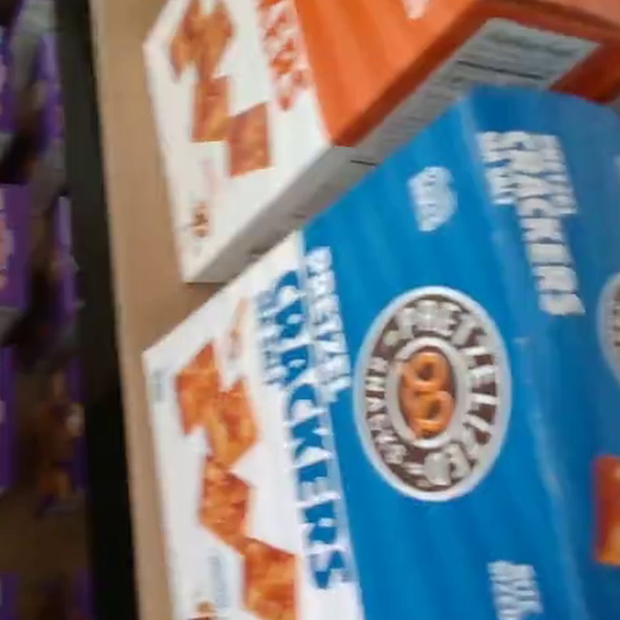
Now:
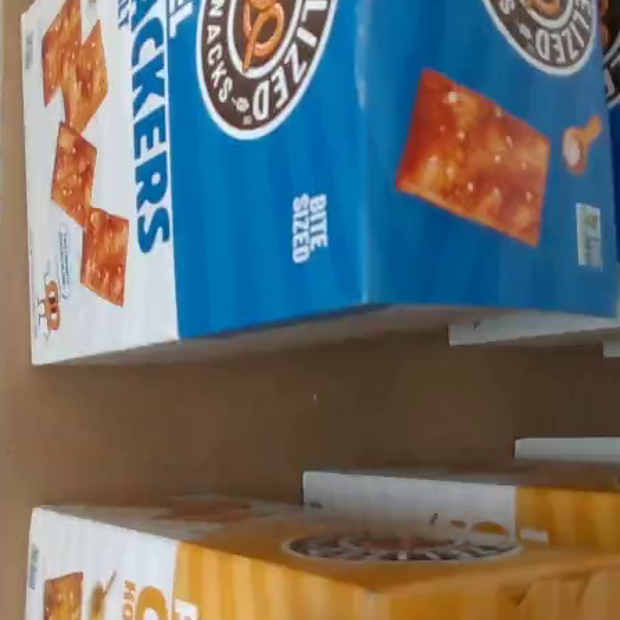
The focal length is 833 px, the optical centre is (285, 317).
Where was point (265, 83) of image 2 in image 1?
[439, 454]
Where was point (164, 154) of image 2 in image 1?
[333, 501]
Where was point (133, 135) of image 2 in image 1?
[294, 479]
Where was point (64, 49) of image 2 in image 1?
[202, 392]
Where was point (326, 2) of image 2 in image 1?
[494, 398]
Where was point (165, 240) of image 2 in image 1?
[345, 581]
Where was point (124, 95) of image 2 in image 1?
[278, 443]
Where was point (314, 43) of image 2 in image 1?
[486, 429]
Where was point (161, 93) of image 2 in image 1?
[322, 447]
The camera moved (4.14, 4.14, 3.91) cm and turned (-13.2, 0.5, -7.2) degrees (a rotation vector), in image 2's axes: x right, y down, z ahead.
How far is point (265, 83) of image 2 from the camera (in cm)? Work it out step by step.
Same point in image 1: (439, 454)
Lens distortion: small
Without the rotation = (439, 454) rotated by (13.2, -0.5, 7.2) degrees = (423, 279)
Disparity in y = 279 − 83 = 196 px
Pixels from centre = 279 − 317 = -38 px
Depth = (focal length × move down − pixels from centre × move ahead) / disparity = (833 × 4.14 − (-38) × 3.91) / 196 = (3448.62 − (-148.58)) / 196 = 3597.2 / 196 = 18.4 cm
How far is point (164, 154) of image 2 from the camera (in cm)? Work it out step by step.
Same point in image 1: (333, 501)
Lens distortion: small
Without the rotation = (333, 501) rotated by (13.2, -0.5, 7.2) degrees = (314, 311)
Disparity in y = 311 − 154 = 157 px
Pixels from centre = 311 − 317 = -6 px
Depth = (focal length × move down − pixels from centre × move ahead) / disparity = (833 × 4.14 − (-6) × 3.91) / 157 = (3448.62 − (-23.46)) / 157 = 3472.08 / 157 = 22.1 cm
